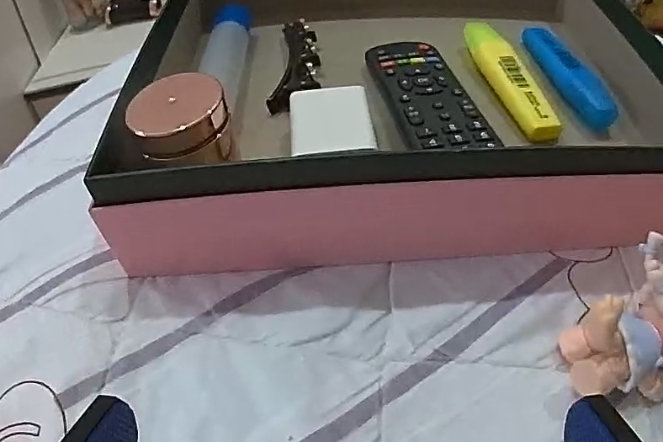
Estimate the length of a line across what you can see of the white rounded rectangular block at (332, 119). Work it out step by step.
Actual size ≈ 3.8 cm
Edge pixels: (290, 123), (371, 117)
Size in pixels = sqrt((371 - 290)^2 + (123 - 117)^2) = 81 px
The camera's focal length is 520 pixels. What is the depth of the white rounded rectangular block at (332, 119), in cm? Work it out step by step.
Distance = focal length * actual size / size in pixels = 520 * 3.8 / 81 = 24.4 cm
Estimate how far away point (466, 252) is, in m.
0.217
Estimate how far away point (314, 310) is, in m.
0.205
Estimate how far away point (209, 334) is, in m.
0.199
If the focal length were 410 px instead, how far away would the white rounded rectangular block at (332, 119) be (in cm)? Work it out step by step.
Distance = focal length * actual size / size in pixels = 410 * 3.8 / 81 = 19.2 cm
